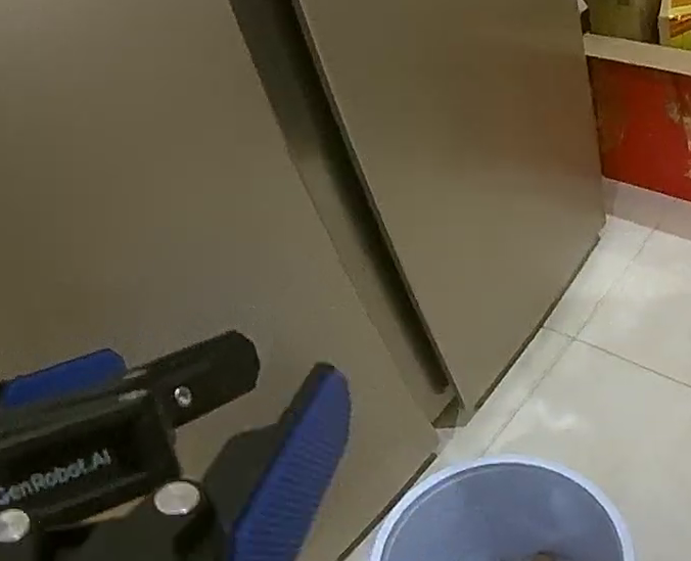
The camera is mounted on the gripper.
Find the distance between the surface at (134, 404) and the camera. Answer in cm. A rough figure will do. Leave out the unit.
12
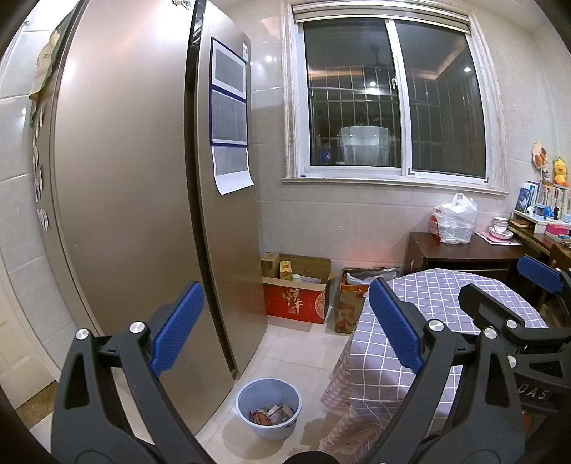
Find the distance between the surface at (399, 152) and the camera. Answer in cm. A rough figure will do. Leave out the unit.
129
